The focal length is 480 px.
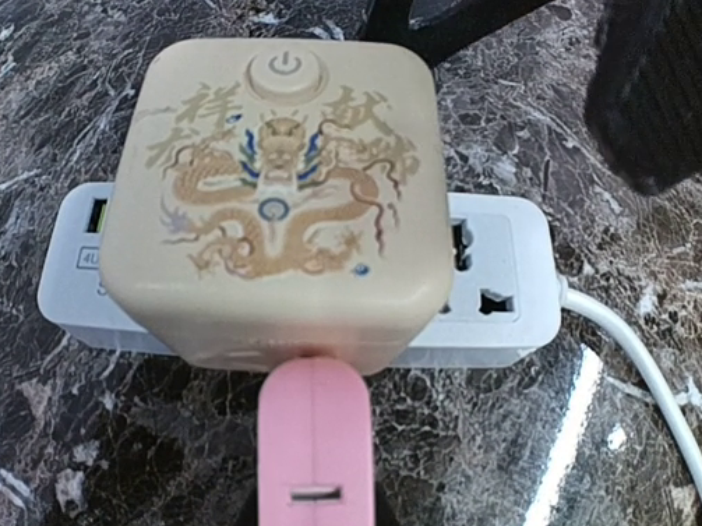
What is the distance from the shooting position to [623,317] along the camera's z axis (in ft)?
0.546

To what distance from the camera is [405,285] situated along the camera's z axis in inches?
2.67

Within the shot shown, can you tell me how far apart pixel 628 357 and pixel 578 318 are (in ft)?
0.087

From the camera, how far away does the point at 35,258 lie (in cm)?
15.9

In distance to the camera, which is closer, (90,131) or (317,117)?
(317,117)

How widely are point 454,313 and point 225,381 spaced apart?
7.5cm

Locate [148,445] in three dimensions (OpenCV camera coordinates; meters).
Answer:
(-0.065, 0.060, 0.138)

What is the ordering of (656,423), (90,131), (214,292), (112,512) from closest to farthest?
1. (214,292)
2. (112,512)
3. (656,423)
4. (90,131)

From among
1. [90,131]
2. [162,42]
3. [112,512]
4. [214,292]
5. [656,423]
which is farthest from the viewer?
[162,42]

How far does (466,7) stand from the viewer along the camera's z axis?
114 millimetres

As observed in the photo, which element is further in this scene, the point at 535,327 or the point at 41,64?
the point at 41,64

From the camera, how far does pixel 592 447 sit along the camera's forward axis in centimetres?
14.7

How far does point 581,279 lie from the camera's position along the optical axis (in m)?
0.171

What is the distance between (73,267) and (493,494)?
5.94 inches

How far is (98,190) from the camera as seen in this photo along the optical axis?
5.50 inches

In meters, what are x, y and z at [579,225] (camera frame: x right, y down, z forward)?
(0.094, -0.015, 0.181)

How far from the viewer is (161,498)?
13.2 centimetres

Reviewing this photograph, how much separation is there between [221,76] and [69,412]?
5.00 inches

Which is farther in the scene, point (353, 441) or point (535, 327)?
point (535, 327)

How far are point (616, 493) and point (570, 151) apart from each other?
0.141m

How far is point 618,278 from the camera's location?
173mm

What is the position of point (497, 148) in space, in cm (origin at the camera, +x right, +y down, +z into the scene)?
(6.2, -4.8, 19.2)

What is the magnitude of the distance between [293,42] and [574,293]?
12.8 centimetres
